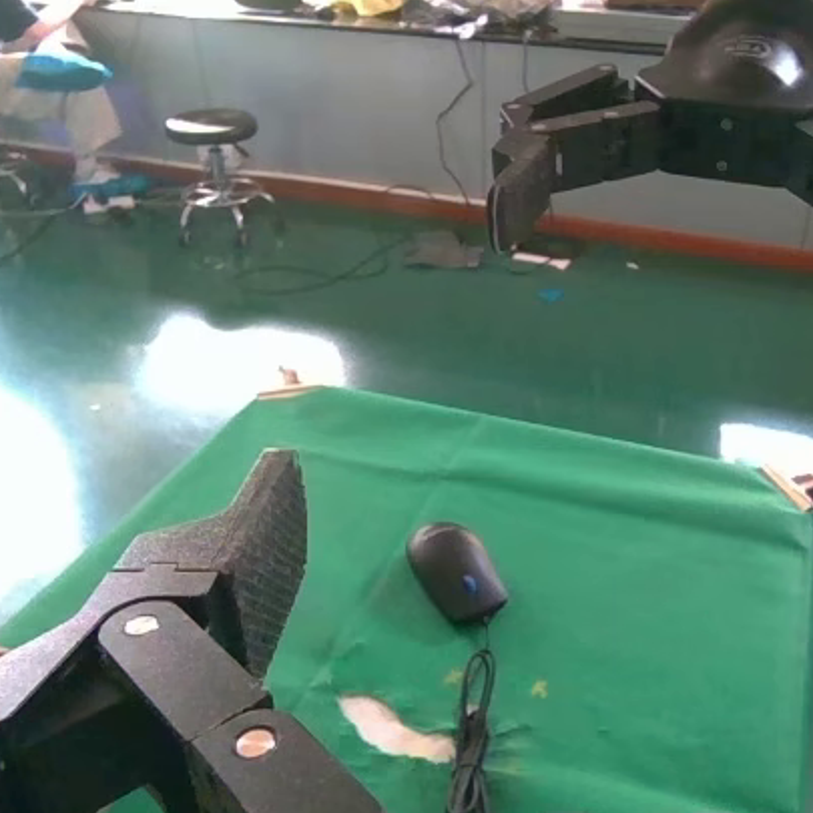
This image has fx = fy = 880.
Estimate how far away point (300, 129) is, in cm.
337.2
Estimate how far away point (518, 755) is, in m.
0.586
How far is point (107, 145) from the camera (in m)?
3.626
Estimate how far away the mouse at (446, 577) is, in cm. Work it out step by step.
Physical size ≈ 6.0 cm
Edge pixels: (423, 591), (488, 554)
Size in pixels = √((488 − 423)² + (591 − 554)²) = 75 px
Distance from the camera = focal length × physical size / size in pixels = 880 × 6.0 / 75 = 70.4 cm
